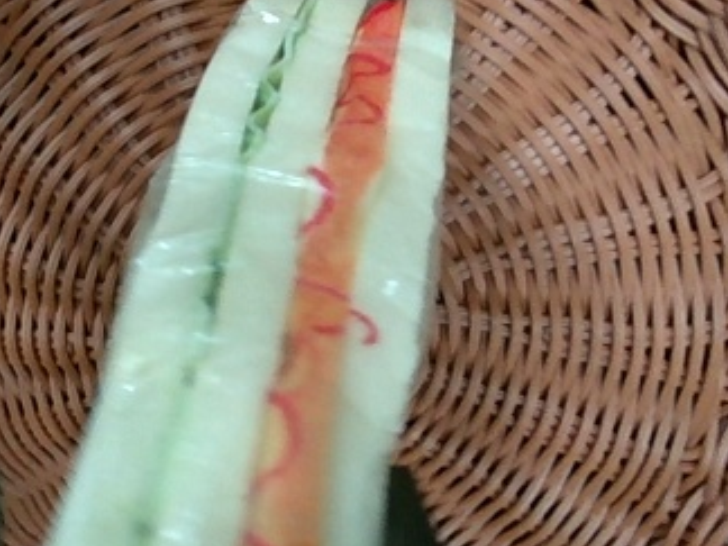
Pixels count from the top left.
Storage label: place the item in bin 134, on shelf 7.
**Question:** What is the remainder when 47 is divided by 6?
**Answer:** The remainder is 5.

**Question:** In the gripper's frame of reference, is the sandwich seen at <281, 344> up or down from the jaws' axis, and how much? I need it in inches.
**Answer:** Around 1.4 inches up, I think.

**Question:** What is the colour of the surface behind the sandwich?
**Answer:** Light reddish brown

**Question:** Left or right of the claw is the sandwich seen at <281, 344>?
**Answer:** Right, I think.

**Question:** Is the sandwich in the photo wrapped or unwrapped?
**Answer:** The sandwich is wrapped in clear plastic.

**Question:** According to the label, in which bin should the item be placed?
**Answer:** The item should be placed in bin 134.

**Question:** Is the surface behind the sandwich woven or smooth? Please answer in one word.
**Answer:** Woven

